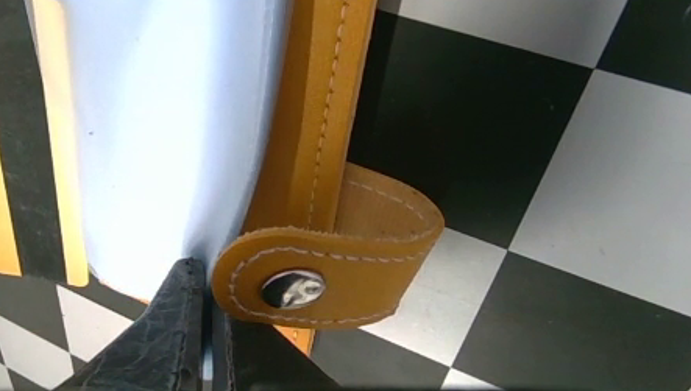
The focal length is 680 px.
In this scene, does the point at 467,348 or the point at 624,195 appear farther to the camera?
the point at 467,348

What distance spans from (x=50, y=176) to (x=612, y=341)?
0.377ft

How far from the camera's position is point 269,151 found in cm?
11.2

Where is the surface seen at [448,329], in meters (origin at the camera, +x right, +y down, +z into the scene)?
(0.019, 0.026, 0.137)

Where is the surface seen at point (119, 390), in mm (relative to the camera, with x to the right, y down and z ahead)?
(-26, 23, 76)

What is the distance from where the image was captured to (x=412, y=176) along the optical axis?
11.8cm

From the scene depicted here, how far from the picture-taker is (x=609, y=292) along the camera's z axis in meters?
0.12

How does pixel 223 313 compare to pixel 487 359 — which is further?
pixel 487 359

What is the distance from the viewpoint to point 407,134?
0.11 meters

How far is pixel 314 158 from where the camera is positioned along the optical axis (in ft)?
0.36

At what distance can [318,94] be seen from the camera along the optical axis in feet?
0.34

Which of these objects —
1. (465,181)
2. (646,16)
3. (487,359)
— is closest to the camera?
(646,16)

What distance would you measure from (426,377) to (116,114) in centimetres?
8.5

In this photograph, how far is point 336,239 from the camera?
99mm

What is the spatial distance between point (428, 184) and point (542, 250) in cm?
2.1

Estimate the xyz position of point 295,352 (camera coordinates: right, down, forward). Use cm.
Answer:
(-0.7, 2.2, 9.4)

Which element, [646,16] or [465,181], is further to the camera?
[465,181]

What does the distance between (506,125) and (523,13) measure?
1.8 centimetres

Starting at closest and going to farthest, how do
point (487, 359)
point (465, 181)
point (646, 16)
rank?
point (646, 16)
point (465, 181)
point (487, 359)

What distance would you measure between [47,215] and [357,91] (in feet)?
0.28

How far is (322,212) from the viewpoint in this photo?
0.380ft

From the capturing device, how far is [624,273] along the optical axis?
11.5 cm
